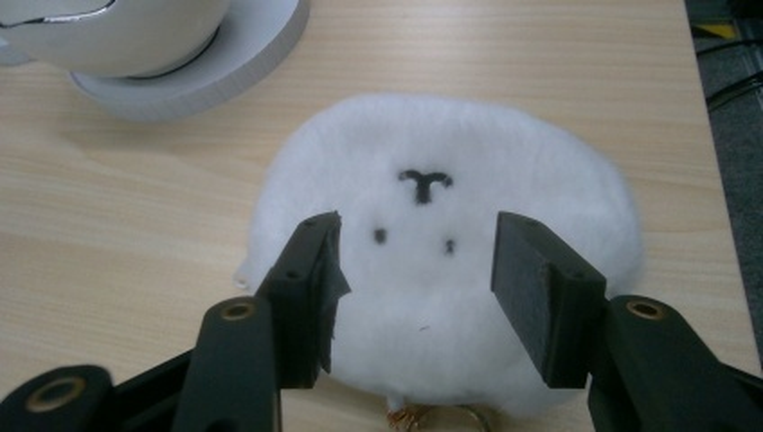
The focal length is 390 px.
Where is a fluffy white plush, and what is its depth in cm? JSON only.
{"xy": [427, 348], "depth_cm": 13.4}
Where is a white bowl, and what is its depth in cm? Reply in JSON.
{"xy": [105, 38], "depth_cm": 18.3}
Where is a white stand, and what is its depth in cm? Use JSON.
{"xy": [263, 24], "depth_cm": 24.5}
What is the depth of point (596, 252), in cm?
13.4
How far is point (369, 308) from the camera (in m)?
0.144
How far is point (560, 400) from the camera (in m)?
0.116
